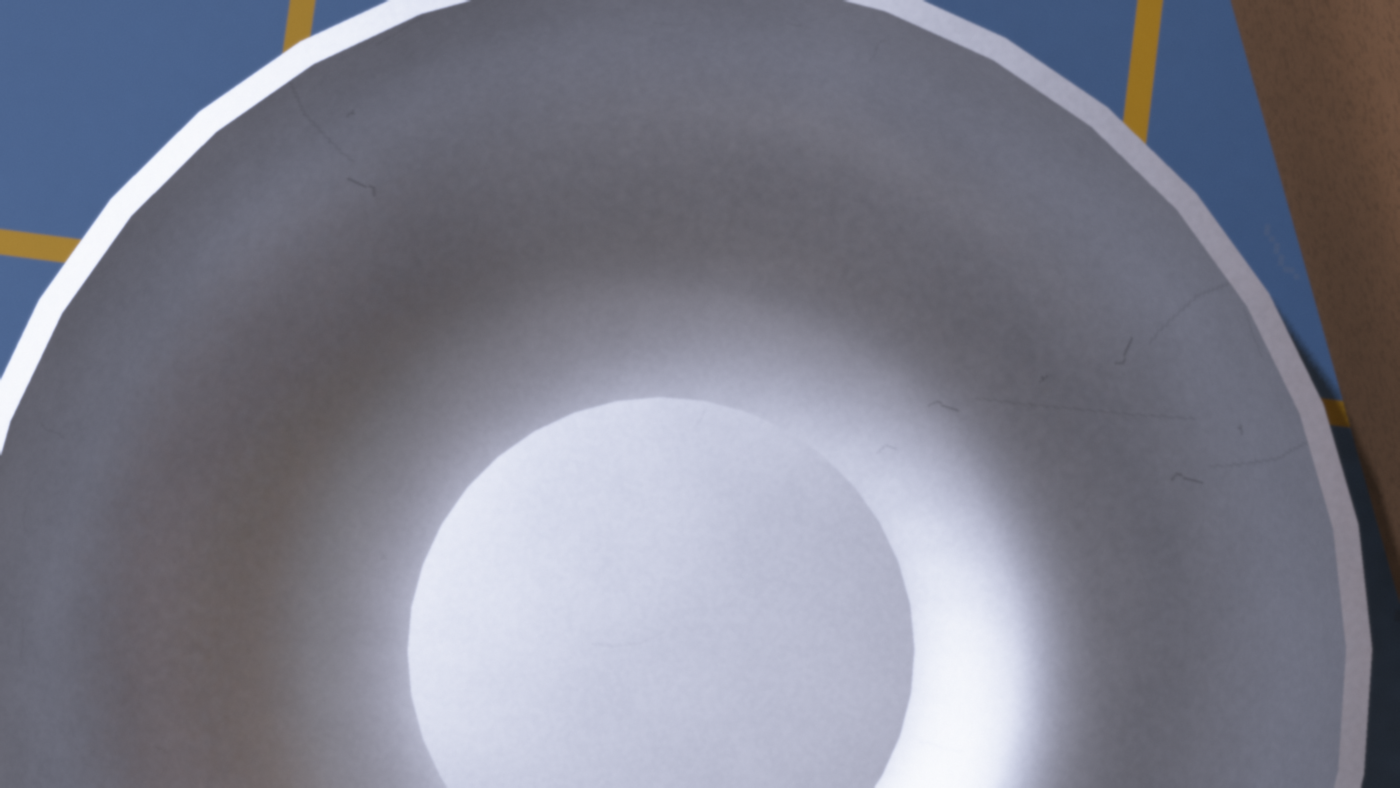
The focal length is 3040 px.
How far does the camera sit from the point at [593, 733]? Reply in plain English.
16 inches.
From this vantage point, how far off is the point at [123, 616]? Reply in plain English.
Around 15 inches.
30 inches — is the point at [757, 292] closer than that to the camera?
yes
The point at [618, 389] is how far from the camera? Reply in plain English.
Somewhere near 16 inches.
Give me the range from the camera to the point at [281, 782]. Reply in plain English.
I'd say 15 inches.
